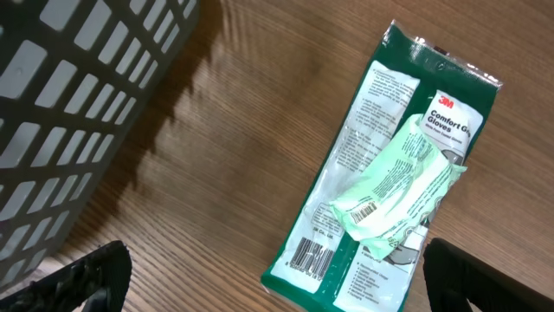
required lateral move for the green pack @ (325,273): Right
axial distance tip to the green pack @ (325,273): 0.123 meters
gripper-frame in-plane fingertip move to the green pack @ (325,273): 0.046 meters to the right / 0.148 meters down
